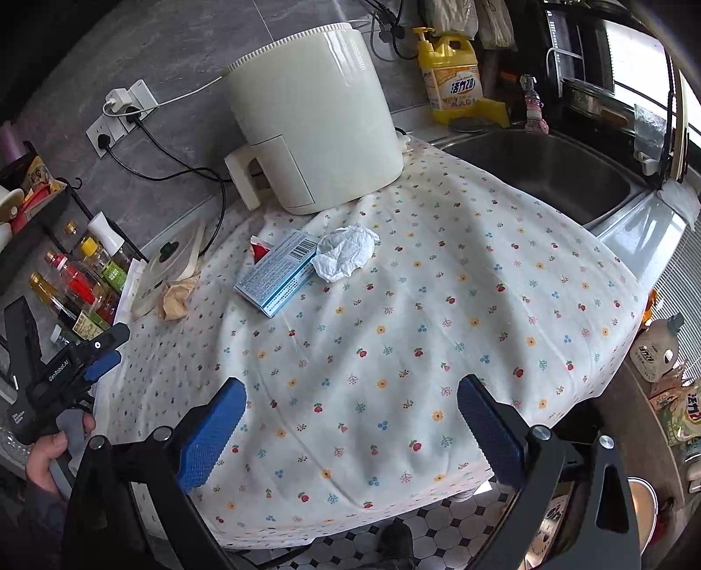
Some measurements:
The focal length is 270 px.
Operator: How far should the tissue at pixel [346, 252] move left/right, up/down and forward/back, in the camera's frame, to reach where the red scrap at pixel [259, 250] is?
Robot: 11.5 centimetres to the left, 1.8 centimetres up, 6.8 centimetres forward
Operator: With the sink at pixel [547, 176] as the goal, is the required motion of the brown bag at pixel [177, 296] to the left or to the right in the image?
Robot: Right
Operator: camera frame: the location of the carton at pixel [280, 272] relative to the brown bag at pixel [177, 296], as left/right, up/down, forward/back distances?
Robot: 16.6 centimetres to the right, 2.5 centimetres up, 3.7 centimetres back
Operator: The gripper's maximum opening is 5 centimetres. Is the tissue too wide to go between the fingers?
Robot: Yep
Operator: Down or up in the picture: which way must the sink at pixel [547, 176] go to end up at the carton at pixel [280, 272]?
Robot: Down
Operator: To get the sink at pixel [547, 176] over to the carton at pixel [280, 272], would it have to move closer to the camera or farther from the camera?
Robot: Closer
